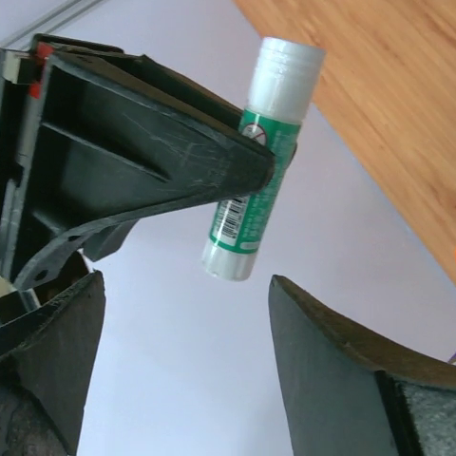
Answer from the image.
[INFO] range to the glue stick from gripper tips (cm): 8
